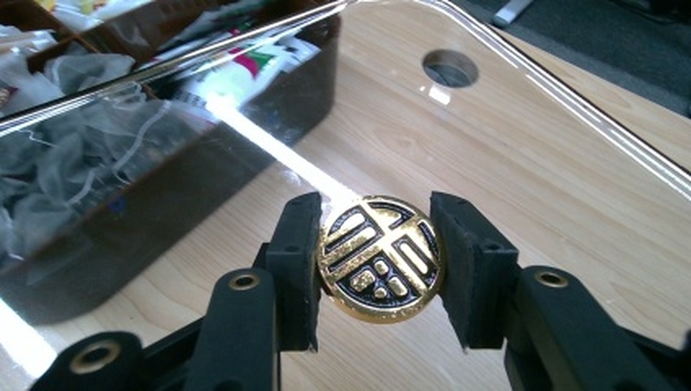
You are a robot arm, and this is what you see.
i need the depth for the spot at column 168, row 246
Roughly is fine. Spell it out.
Answer: Eight inches
Can you tell how far the spot at column 290, row 248 is from the camera? Roughly is fine. Spell it out.
Answer: Three inches
Work out how far the spot at column 492, row 157 is from the camera's viewpoint. Roughly is fine. Spell it out.
Answer: Ten inches
I want to know how far the spot at column 391, row 227 is from the camera. Roughly is fine. Spell it out.
Answer: Three inches
What is the Euclidean distance between the spot at column 290, row 248 and the spot at column 492, row 157? Roughly is fine. Spell it out.
Answer: Nine inches
Tell me the distance between the camera and the spot at column 608, row 204. Roughly is fine. Spell it out.
Answer: Ten inches
How far does the spot at column 391, row 227 sit from the spot at column 414, row 123? Roughly is fine. Spell it out.
Answer: Eight inches
